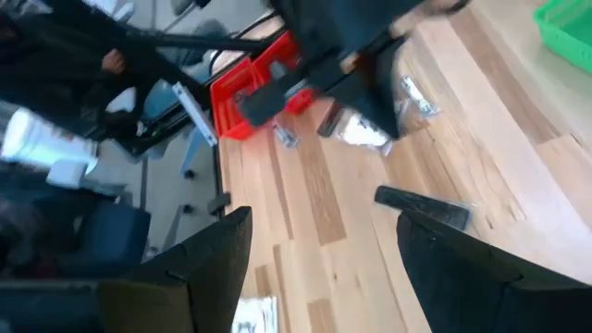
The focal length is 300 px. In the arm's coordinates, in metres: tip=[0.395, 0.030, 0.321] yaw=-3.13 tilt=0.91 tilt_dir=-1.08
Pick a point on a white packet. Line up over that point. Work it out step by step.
White packet: at (363, 134)
Where the gripper would land: (443, 276)
Gap right in the picture ≈ -0.075 m
Gap up in the picture ≈ 0.210 m
Picture right, in the arm's axes = (cos(yaw), sin(yaw)) = (cos(-3.13), sin(-3.13)) = (-1.000, -0.012)
Picture up, in the arm's axes = (-sin(yaw), cos(yaw)) = (0.012, -1.000)
Move = gap right × picture right + gap up × picture up = -0.075 × (-1.000, -0.012) + 0.210 × (0.012, -1.000) = (0.078, -0.209) m
New position = tip + move = (0.395, 0.030) + (0.078, -0.209) = (0.473, -0.179) m
Length of the move = √(0.078² + (-0.209)²) = 0.223 m
Lined up already (within 0.02 m)? 0.223 ≥ 0.02, so no
